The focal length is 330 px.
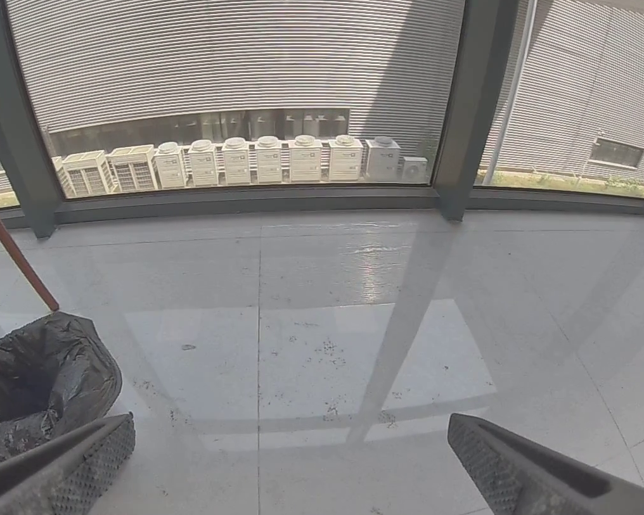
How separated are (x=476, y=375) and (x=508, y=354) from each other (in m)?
0.115

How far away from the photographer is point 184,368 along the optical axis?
64.9cm

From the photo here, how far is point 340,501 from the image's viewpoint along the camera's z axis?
0.477 meters

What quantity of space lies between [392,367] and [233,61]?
936mm

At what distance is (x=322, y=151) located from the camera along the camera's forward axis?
1.099 metres

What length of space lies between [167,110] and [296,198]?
0.516m

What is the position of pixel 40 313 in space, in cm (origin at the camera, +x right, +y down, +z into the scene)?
(-76.5, 15.1, 70.7)

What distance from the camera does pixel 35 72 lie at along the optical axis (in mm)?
742

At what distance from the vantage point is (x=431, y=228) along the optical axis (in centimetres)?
110.9

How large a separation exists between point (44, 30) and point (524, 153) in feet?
5.707

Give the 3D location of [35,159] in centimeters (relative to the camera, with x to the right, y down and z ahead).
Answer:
(-96.7, -34.0, 85.3)

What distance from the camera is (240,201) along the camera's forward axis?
1078 millimetres

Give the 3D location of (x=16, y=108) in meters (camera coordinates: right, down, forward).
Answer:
(-0.949, -0.478, 0.724)

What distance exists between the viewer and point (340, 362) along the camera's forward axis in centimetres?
69.4

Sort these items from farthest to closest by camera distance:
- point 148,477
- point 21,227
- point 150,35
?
point 21,227 > point 150,35 > point 148,477

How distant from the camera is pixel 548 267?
97.9cm

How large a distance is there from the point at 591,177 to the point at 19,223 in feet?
8.051

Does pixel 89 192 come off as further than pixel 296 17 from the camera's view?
Yes

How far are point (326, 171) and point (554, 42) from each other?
94.7 cm

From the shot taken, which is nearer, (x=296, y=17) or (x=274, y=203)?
(x=296, y=17)

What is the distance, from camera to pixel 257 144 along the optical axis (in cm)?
105.2

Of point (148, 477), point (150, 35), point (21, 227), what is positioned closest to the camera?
point (148, 477)

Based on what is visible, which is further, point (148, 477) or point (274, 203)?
point (274, 203)
